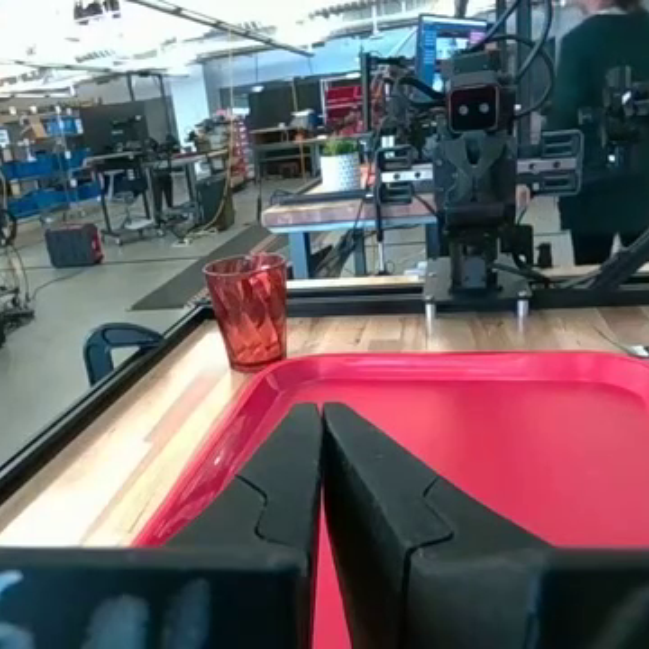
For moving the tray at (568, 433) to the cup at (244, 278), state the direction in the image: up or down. up
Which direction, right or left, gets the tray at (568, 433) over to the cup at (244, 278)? left
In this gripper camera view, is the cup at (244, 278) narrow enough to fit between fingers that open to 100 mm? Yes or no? yes
